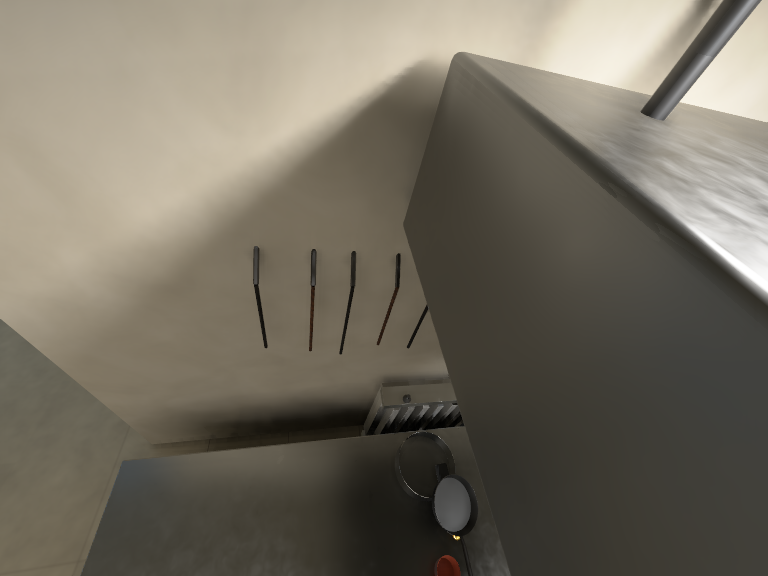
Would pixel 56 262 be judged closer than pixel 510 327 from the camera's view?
No

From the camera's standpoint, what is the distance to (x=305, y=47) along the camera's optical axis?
685 mm

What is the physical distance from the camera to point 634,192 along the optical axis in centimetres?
28.8

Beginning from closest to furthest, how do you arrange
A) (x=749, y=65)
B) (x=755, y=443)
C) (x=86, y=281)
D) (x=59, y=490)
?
(x=755, y=443) < (x=749, y=65) < (x=86, y=281) < (x=59, y=490)

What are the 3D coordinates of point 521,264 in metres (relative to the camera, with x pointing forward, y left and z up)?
(0.426, -0.193, 0.033)

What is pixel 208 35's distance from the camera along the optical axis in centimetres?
64.6

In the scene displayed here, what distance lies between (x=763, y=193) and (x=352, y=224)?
0.910m

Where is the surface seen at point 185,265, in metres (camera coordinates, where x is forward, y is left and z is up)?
(1.094, 0.716, 0.081)

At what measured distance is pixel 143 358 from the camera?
1.478m

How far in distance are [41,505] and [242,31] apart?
3.072 m

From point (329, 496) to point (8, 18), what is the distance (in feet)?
6.367

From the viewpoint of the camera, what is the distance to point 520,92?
0.475m

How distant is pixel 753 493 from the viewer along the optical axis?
0.202 meters

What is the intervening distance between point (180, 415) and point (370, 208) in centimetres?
198.3

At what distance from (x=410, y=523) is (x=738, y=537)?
172.3 cm

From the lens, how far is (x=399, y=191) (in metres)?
0.997

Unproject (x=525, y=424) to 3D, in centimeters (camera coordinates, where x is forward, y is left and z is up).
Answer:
(41.1, -19.2, -18.5)

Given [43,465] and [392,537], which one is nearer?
[392,537]

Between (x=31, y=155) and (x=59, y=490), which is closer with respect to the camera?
(x=31, y=155)

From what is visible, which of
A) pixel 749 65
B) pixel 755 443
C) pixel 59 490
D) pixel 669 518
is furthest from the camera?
pixel 59 490

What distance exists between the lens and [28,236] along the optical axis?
923mm

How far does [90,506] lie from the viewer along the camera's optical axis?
202.7 cm

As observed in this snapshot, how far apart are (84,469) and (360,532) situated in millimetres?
2104
